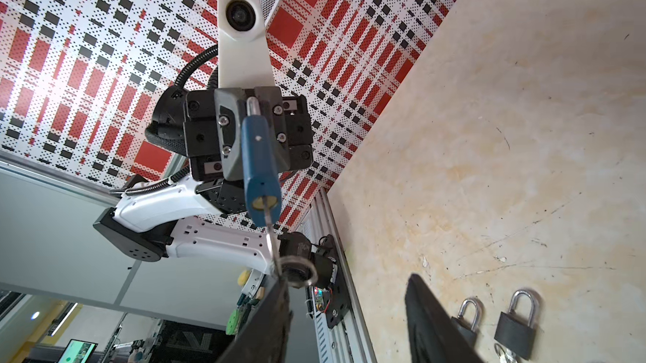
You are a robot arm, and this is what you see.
How much more forward travel do the fingers need to be level with the padlock at column 514, row 334? Give it in cm. Number only.
8.5

What lateral offset separates the padlock at column 514, row 334 from the gripper's fingertips? Give it in cm. Number only. Positive means right.
17.8

